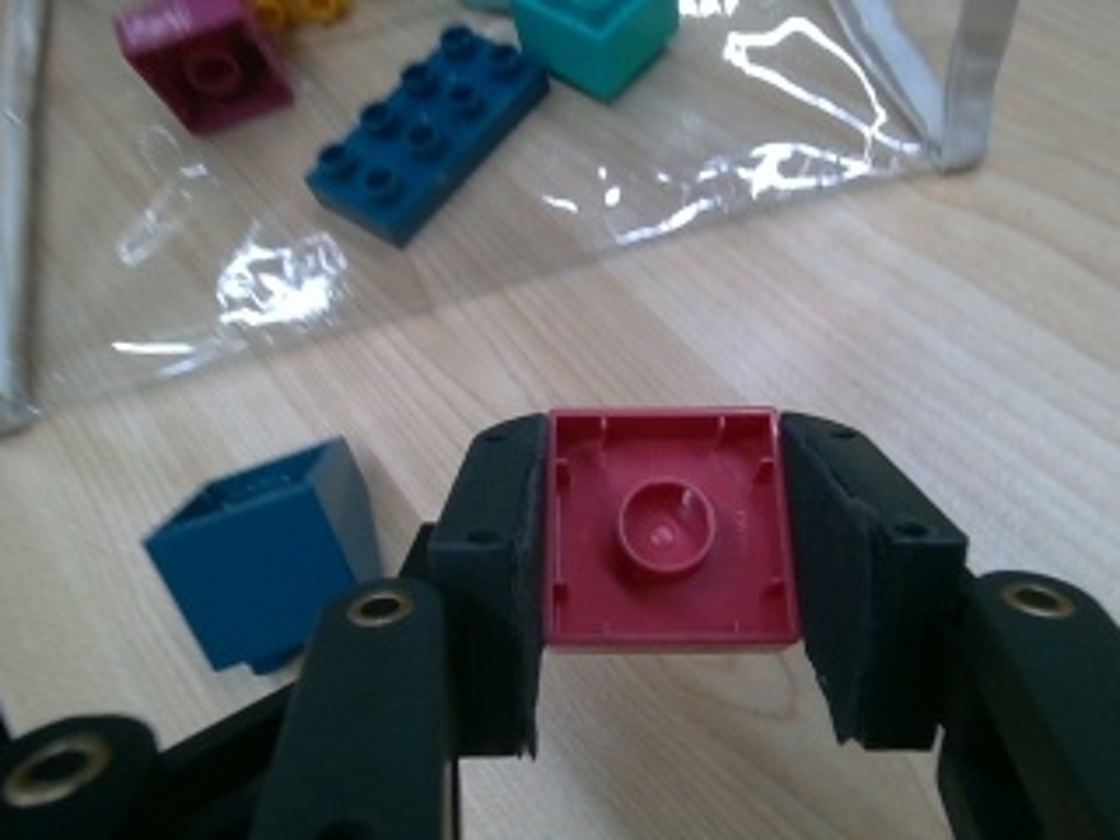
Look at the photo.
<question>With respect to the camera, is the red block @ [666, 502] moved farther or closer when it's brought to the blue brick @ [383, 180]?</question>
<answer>Farther.</answer>
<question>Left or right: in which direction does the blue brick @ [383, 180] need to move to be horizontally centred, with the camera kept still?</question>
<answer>Right.</answer>
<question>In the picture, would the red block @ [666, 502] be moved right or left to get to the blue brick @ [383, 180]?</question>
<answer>Left.</answer>
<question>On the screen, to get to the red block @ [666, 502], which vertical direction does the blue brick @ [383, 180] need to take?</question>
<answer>Down.</answer>
